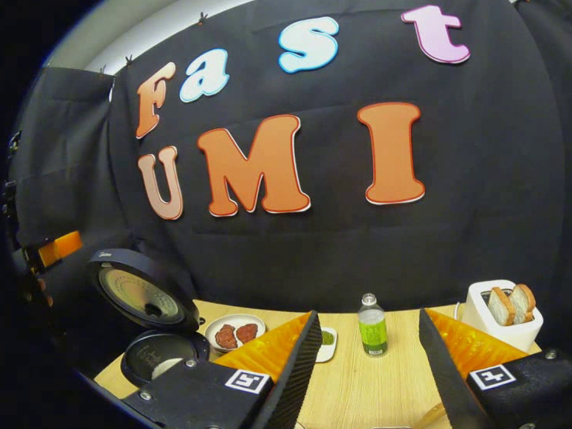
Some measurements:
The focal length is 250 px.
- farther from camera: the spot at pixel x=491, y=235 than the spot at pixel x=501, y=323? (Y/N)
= Y.
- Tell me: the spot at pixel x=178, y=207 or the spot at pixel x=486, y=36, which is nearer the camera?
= spot at pixel x=486, y=36
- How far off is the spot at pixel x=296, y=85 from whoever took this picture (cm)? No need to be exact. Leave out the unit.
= 61
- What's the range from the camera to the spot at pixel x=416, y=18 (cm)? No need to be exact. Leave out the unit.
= 42
